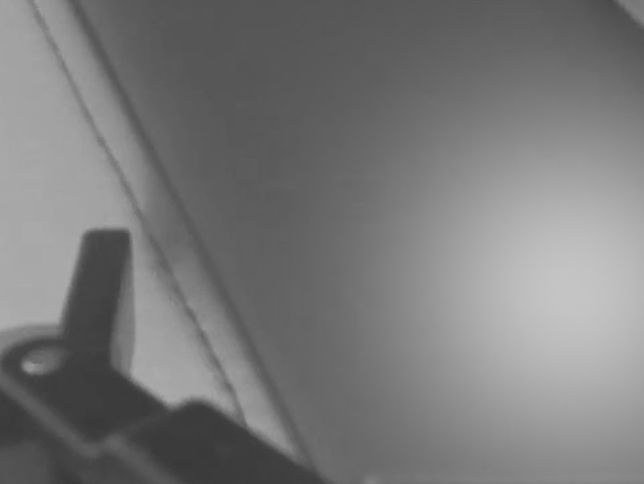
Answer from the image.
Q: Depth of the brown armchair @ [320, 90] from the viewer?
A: Somewhere near 0.189m.
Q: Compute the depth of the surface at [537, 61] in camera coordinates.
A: 0.259m from the camera.
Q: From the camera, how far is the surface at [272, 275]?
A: About 0.165m from the camera.
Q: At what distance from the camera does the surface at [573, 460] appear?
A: Around 0.211m.
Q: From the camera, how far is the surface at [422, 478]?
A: It's 0.175m away.
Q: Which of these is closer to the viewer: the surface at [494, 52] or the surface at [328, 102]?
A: Closer: the surface at [328, 102]
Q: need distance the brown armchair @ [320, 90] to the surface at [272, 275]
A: It's about 0.043m.
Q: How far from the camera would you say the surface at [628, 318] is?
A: 0.248m from the camera.
